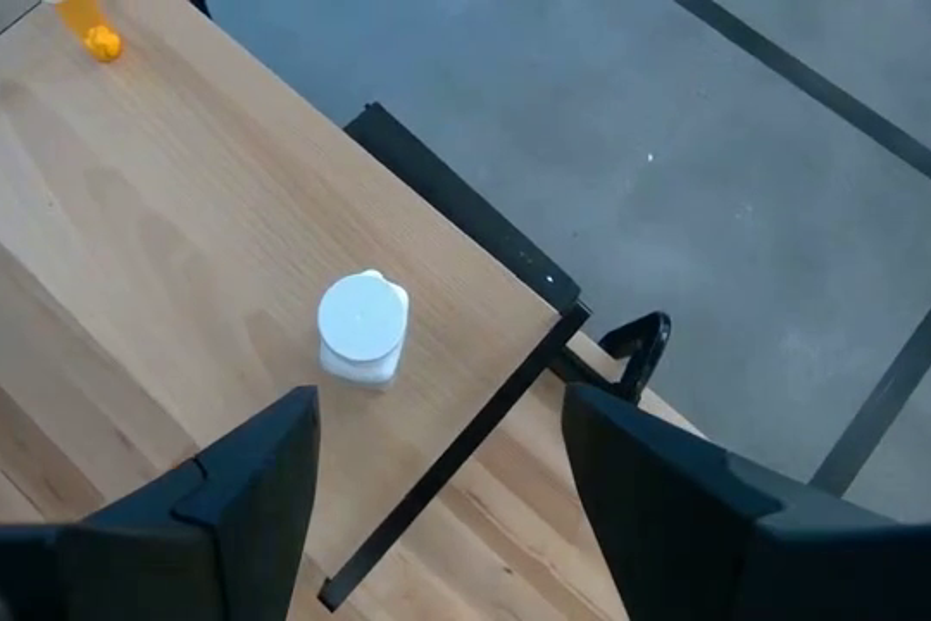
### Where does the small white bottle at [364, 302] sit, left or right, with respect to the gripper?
Left.

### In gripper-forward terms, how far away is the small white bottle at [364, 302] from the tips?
~134 mm.

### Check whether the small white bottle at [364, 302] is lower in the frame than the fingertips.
No.

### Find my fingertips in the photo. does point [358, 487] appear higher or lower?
Lower.

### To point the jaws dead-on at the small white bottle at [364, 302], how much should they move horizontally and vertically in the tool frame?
Left by 26 mm / down by 26 mm.

